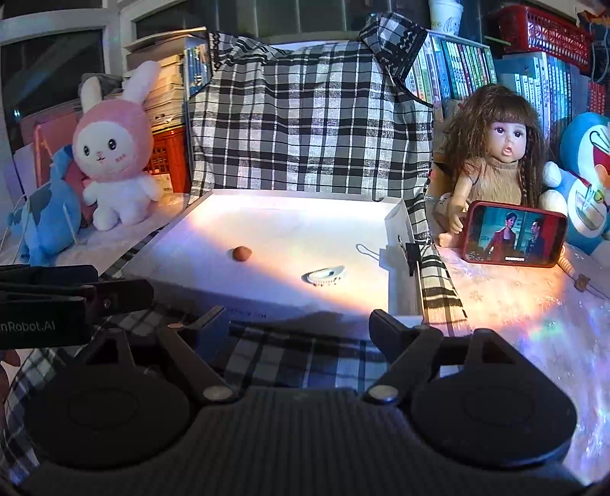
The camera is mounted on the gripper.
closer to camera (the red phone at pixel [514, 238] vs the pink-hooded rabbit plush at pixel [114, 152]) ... red phone
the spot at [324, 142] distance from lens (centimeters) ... 41
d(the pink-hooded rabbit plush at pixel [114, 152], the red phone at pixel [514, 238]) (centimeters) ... 60
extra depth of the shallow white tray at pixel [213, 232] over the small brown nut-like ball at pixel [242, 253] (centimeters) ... 6
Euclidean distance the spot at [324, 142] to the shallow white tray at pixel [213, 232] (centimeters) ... 21
